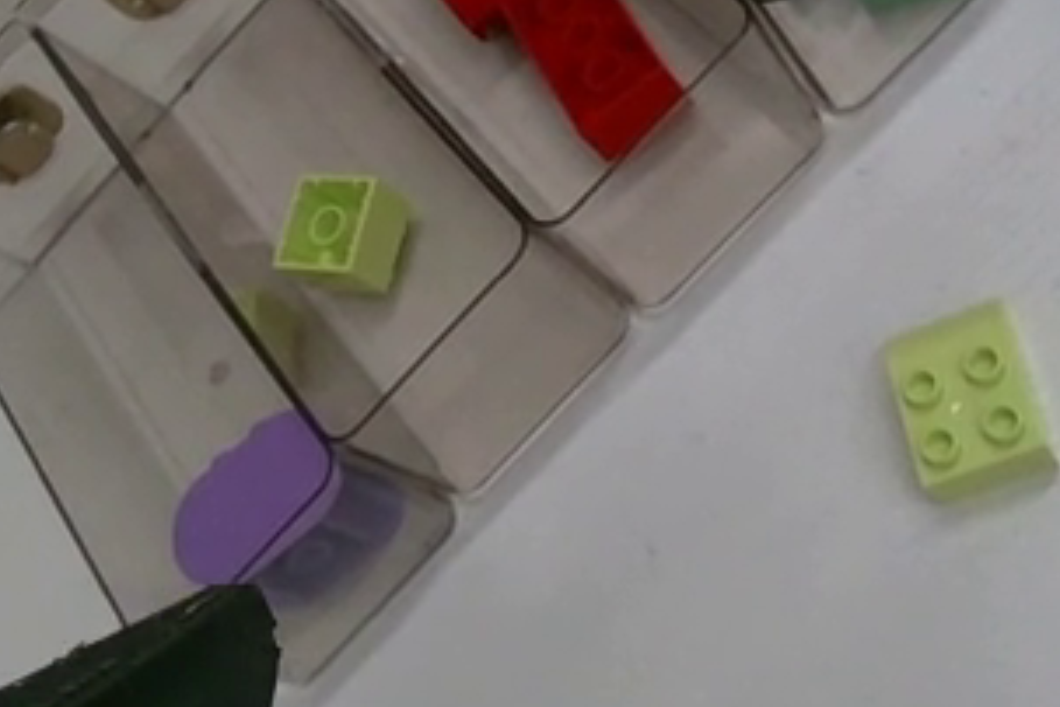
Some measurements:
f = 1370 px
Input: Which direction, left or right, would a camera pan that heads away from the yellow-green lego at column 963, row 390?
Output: Left
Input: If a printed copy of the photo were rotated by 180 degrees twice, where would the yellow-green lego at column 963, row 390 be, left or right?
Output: Right
